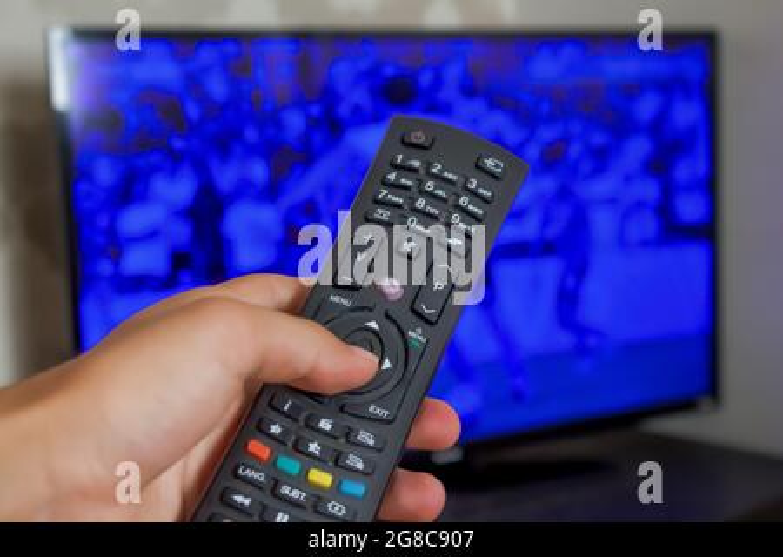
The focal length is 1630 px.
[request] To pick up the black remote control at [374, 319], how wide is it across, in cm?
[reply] It measures about 4.8 centimetres.
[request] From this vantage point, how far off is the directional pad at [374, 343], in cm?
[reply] Approximately 54.3 centimetres.
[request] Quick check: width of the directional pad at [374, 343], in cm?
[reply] Best guess: 2.7 centimetres.
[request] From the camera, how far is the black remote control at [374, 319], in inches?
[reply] Its depth is about 21.5 inches.
